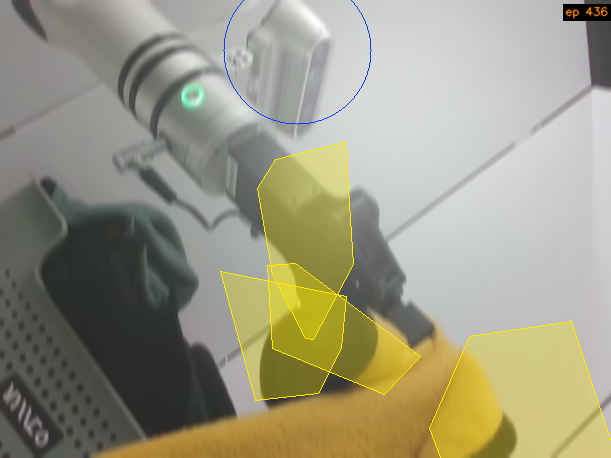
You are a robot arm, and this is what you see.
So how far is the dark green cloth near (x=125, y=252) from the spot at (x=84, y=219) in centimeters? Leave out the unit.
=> 5.4
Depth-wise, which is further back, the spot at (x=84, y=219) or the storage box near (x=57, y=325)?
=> spot at (x=84, y=219)
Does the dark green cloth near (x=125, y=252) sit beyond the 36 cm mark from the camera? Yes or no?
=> yes
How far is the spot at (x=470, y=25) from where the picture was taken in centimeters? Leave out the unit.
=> 84.5
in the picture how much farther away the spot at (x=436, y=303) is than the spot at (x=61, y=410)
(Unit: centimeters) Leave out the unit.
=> 37.3
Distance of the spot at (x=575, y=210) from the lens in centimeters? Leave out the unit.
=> 79.9
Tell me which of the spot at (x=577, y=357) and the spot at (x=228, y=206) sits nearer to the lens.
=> spot at (x=577, y=357)
